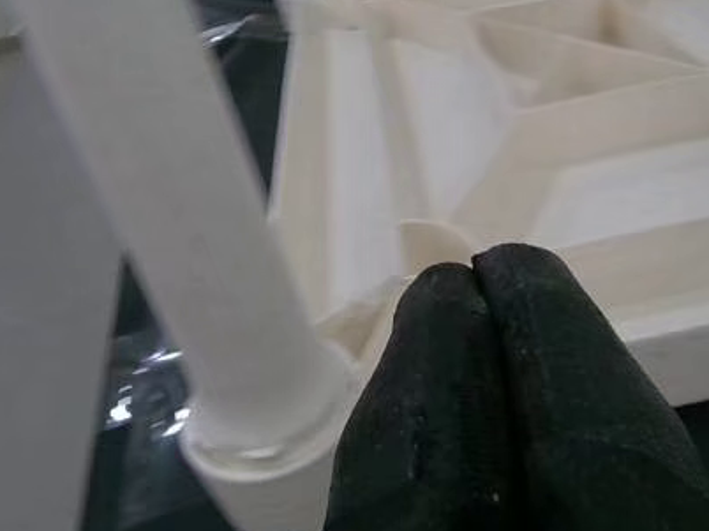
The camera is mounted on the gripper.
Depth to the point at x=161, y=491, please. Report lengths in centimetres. I'd say 23.4 cm.
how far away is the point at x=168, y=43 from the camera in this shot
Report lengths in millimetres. Its depth is about 140 mm.
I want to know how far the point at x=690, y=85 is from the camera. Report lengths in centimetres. Looks like 27.0 cm.
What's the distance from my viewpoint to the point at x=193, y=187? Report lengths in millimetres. Somewhere near 152 mm.
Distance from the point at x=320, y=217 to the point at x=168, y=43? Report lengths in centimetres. approx 14.3 cm
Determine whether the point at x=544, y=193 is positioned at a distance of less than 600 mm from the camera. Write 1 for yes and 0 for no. 1
